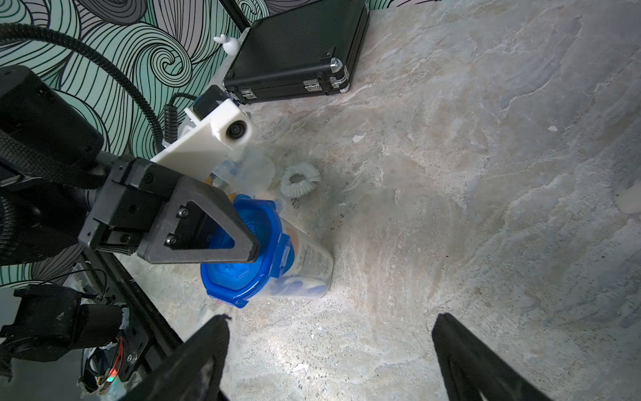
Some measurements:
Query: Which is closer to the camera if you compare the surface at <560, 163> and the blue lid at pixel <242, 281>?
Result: the blue lid at pixel <242, 281>
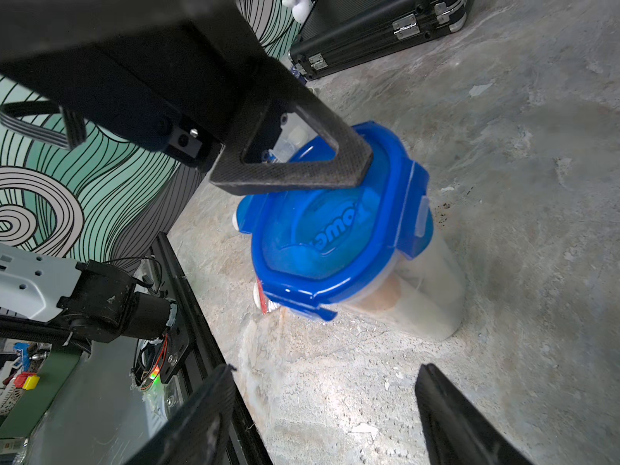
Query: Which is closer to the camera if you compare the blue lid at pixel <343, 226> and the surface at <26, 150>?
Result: the blue lid at pixel <343, 226>
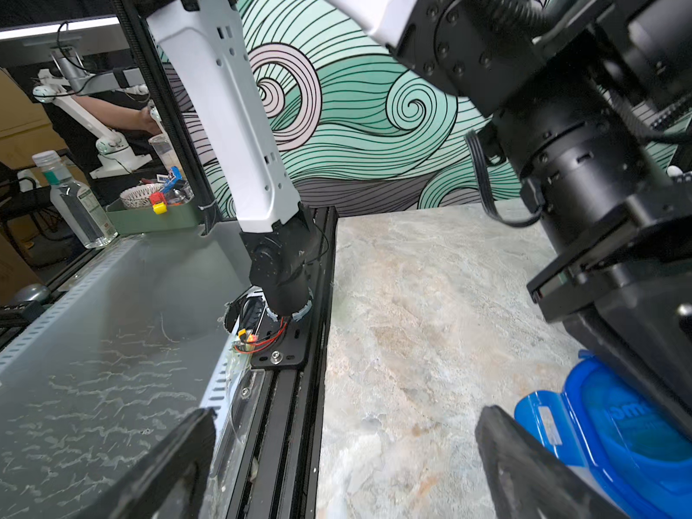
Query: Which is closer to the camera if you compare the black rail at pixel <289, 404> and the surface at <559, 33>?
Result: the surface at <559, 33>
